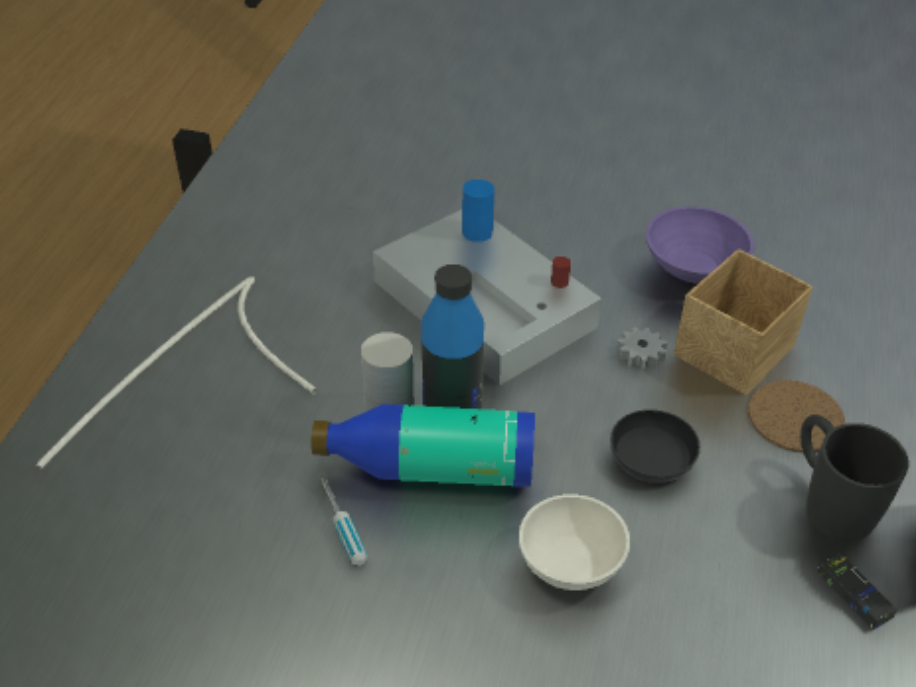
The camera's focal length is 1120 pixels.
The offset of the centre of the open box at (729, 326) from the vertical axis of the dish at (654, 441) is 174 mm.
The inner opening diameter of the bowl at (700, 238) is 107 mm.
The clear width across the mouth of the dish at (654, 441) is 78 mm.
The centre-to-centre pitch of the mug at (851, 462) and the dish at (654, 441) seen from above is 175 mm.
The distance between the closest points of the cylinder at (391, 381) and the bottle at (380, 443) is 14 mm.
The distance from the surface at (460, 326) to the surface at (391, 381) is 93 mm.
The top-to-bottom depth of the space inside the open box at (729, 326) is 74 mm.
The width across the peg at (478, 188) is 32 mm.
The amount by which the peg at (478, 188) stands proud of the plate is 54 mm.
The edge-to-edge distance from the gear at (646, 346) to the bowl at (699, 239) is 74 mm.
